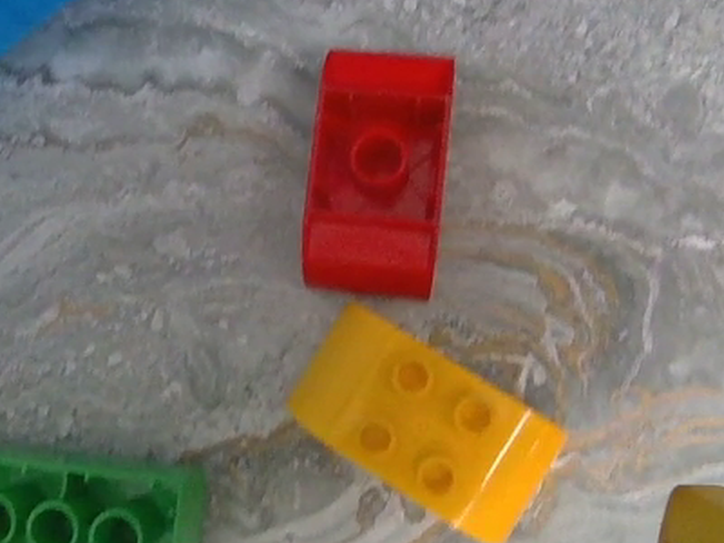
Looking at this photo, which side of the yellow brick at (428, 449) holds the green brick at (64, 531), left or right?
left

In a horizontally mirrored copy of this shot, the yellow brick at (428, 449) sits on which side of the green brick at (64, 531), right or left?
left

